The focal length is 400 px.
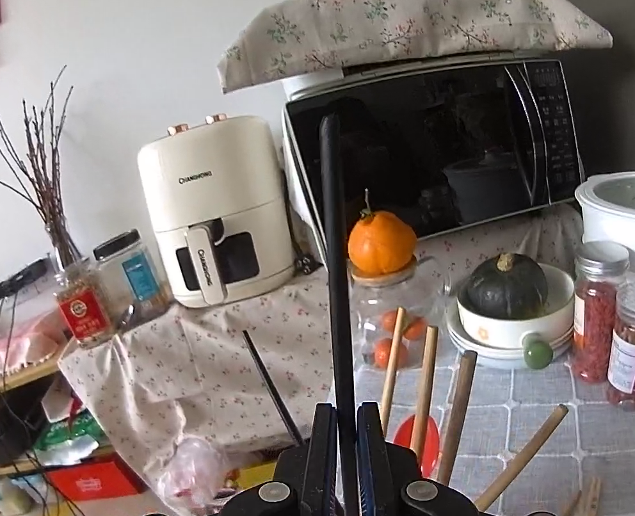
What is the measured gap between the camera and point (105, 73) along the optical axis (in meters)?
0.741

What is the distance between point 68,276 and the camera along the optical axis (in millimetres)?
602

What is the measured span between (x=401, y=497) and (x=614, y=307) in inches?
13.79

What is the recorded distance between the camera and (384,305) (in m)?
0.473

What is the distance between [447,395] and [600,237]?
248mm

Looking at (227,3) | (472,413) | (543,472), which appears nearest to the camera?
(543,472)

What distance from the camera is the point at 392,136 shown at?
1.710 feet

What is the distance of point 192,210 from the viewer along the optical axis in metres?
0.581

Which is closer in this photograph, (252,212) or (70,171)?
(252,212)

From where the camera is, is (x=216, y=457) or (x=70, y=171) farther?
(x=70, y=171)

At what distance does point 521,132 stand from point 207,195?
483mm

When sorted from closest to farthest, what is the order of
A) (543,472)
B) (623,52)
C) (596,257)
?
(543,472), (596,257), (623,52)

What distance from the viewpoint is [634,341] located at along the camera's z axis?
0.262 m

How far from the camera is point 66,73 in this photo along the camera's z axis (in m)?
0.727

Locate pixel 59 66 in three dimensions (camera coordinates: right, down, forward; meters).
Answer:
(-0.620, -0.482, 0.720)

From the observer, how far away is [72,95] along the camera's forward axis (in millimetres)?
742

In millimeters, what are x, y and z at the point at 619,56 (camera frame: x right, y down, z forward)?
(540, -408, 505)

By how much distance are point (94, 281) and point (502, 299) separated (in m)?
0.630

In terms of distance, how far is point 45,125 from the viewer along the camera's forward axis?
73.8 centimetres

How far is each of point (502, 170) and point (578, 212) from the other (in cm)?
22.2

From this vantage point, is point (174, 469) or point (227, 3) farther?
point (227, 3)

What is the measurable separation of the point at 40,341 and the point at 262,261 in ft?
1.747

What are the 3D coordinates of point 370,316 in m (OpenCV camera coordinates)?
(0.065, 0.071, 0.476)
